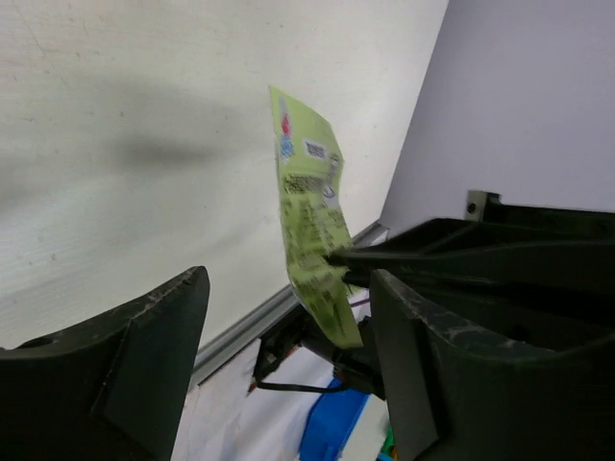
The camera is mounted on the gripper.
which is nearer, point 536,91 or point 259,213

point 259,213

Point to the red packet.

Not found.

Give the depth of the sachet relative to the camera. Use mm.

157

What's the distance to point 149,232 from the camera position? Use mm.

213

